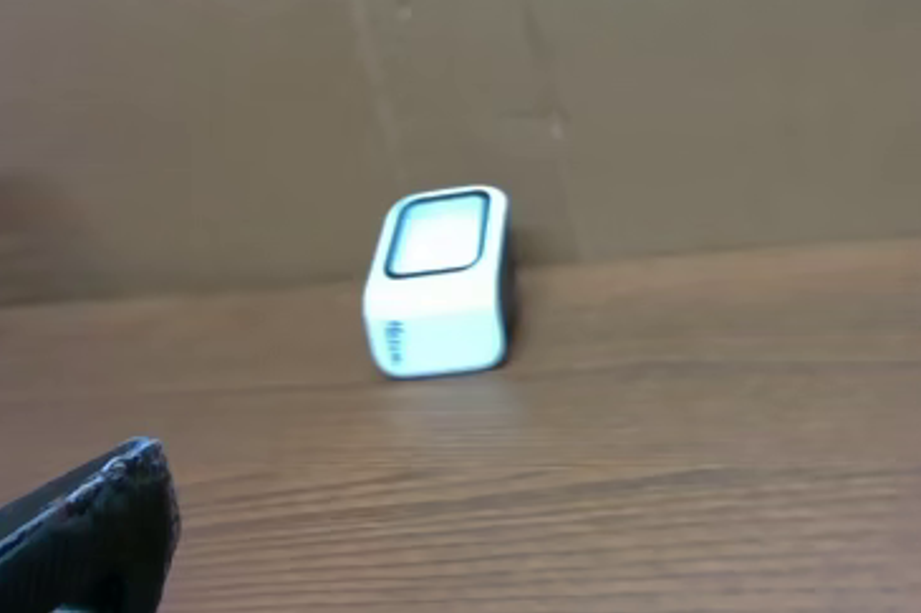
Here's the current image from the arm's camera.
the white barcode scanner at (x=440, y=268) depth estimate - 55.1 cm
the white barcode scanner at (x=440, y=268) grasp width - 9.3 cm
